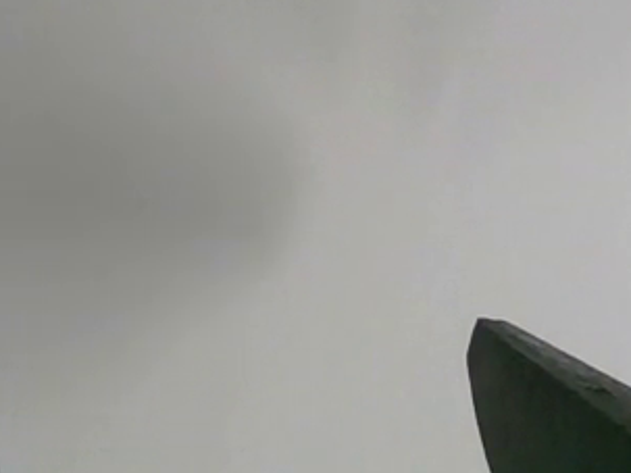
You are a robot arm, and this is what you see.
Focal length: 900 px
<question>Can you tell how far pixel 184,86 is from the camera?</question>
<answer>Close to 16.6 cm.</answer>
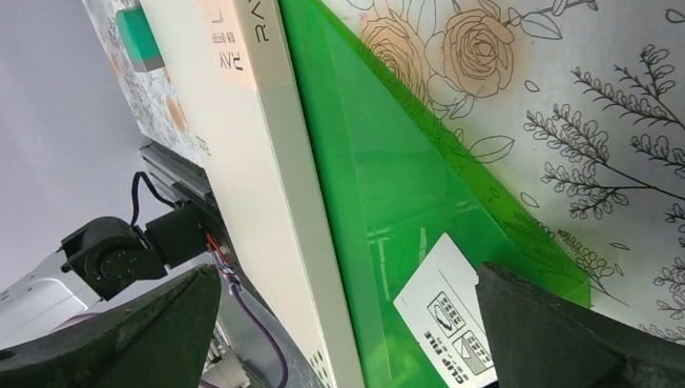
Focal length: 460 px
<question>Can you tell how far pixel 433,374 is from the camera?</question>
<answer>Close to 21.2 cm.</answer>
